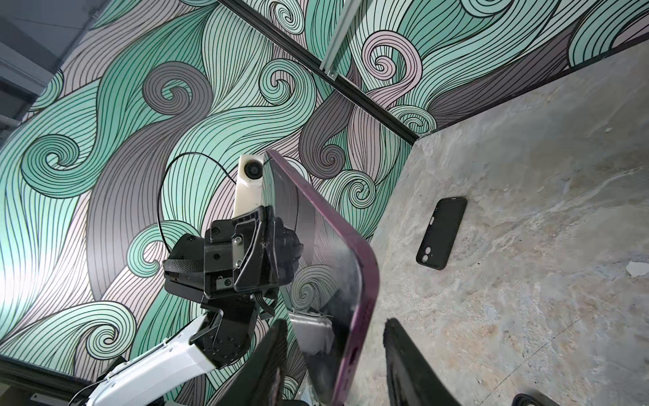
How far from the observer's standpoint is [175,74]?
64.0 cm

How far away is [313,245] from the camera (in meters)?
0.100

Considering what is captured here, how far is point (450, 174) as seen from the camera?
554mm

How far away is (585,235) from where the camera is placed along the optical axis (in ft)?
0.899

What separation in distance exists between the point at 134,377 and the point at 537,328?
52.5cm

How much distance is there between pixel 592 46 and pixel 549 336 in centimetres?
44.6

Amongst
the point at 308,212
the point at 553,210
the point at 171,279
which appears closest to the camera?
the point at 308,212

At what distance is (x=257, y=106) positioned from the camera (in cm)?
70.4

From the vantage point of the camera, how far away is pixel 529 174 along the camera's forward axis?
0.374 m

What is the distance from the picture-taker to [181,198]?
637 millimetres

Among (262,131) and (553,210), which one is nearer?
(553,210)

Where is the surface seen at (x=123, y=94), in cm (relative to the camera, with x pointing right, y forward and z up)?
(-55.5, 60.4, 26.2)

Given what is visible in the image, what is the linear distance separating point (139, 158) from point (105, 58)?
251mm

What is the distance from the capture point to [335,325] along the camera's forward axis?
0.084 metres

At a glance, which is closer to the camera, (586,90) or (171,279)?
(171,279)

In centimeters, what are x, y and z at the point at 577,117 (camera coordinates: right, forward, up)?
(37.3, 34.9, 11.8)

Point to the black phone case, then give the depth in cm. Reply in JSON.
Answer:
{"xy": [442, 232], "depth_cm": 48.2}

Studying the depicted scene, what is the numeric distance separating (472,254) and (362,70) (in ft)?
1.861
